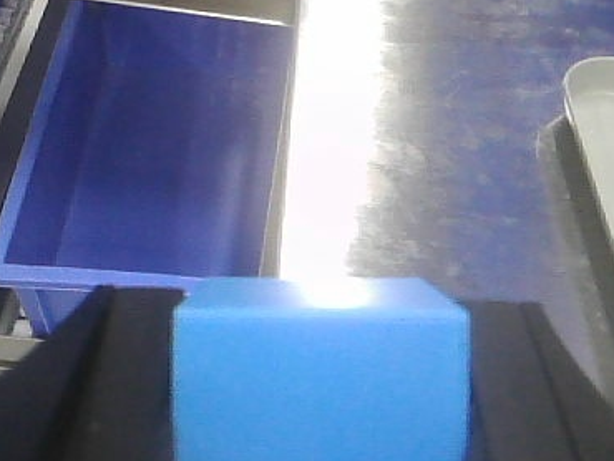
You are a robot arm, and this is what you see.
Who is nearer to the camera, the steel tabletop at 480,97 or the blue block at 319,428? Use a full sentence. In this photo, of the steel tabletop at 480,97 and the blue block at 319,428, the one closer to the camera is the blue block.
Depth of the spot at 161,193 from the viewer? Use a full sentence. From the viewpoint of this photo, the spot at 161,193 is 108.6 centimeters away.
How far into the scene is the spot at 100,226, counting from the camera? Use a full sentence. The distance from the camera to the spot at 100,226 is 103.9 centimeters.
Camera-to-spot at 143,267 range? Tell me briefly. The spot at 143,267 is at a depth of 100.9 centimeters.
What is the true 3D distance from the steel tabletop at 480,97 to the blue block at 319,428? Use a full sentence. Between the steel tabletop at 480,97 and the blue block at 319,428, the distance is 35.4 centimeters.
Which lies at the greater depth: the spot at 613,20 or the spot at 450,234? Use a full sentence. From the camera's viewpoint, the farther of the spot at 613,20 and the spot at 450,234 is the spot at 613,20.
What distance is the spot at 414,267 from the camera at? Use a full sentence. In camera coordinates, the spot at 414,267 has a depth of 34.2 centimeters.
